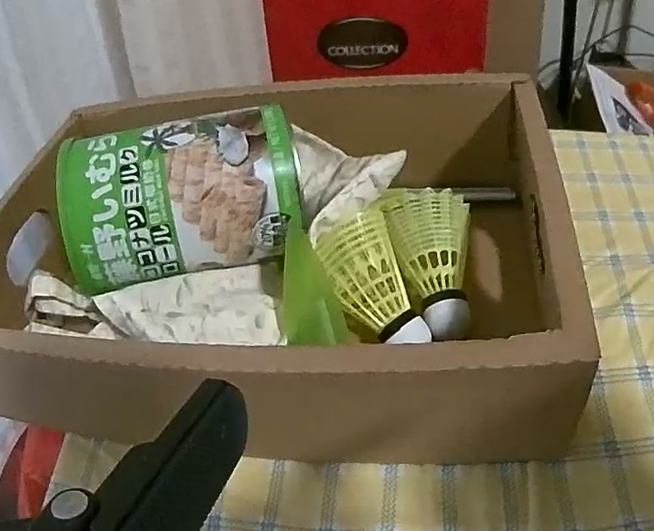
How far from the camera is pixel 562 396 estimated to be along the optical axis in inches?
7.98

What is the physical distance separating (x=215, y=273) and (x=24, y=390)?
0.449ft

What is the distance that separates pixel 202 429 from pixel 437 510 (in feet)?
0.609

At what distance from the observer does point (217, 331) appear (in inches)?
11.68

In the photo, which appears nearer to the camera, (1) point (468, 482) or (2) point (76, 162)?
(1) point (468, 482)

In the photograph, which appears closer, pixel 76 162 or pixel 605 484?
pixel 605 484

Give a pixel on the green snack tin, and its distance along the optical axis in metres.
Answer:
[178, 206], 0.304 metres

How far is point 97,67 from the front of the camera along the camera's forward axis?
1.367ft

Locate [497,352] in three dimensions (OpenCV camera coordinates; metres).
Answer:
(0.061, 0.032, 0.195)

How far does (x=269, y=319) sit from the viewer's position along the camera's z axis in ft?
1.017

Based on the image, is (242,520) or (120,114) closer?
(242,520)

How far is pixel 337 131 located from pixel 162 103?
0.451 ft

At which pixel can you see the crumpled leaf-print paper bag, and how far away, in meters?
(193, 307), 0.307 meters

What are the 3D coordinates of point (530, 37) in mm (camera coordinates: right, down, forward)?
(285, -334, 726)

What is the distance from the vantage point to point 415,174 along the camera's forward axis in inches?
15.63

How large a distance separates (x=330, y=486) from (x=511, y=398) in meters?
0.108

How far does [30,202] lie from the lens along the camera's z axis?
0.367 metres

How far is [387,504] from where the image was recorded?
0.826 feet

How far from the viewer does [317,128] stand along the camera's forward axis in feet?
1.270
